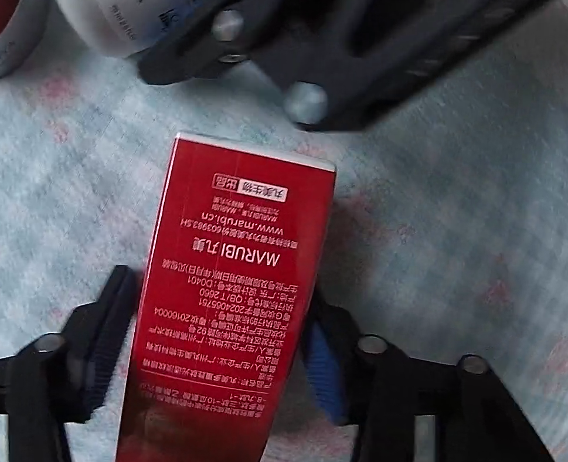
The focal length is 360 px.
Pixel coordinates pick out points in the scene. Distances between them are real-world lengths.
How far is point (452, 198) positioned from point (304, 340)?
82 millimetres

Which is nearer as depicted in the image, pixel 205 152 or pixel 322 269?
pixel 205 152

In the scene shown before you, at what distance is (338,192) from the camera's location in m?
0.126

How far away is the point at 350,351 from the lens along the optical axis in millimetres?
85

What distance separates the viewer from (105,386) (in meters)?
0.078

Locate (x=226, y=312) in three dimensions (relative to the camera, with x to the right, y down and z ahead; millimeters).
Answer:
(-13, 20, 85)

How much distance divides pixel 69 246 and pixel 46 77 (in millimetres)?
64

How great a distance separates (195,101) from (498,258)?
144 millimetres

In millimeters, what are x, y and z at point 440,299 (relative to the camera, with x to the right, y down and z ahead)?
(65, 29, 138)

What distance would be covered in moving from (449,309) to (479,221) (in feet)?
0.125

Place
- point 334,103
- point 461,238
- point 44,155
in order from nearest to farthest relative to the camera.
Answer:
point 334,103 → point 44,155 → point 461,238

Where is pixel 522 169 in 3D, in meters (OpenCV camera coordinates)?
(0.116, -0.024, 0.143)

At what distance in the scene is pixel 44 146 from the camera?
0.344 feet

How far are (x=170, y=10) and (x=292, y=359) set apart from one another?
100 mm

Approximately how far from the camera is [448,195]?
135 millimetres

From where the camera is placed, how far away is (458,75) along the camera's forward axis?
133mm

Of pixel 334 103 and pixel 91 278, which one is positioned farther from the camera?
pixel 91 278

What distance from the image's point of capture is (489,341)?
147mm

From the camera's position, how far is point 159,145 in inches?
4.47

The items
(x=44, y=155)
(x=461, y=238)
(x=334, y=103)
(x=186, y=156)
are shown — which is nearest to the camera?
(x=334, y=103)

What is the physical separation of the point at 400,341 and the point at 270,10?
0.125m

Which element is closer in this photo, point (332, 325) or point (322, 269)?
point (332, 325)

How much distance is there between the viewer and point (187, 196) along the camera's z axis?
0.082 metres
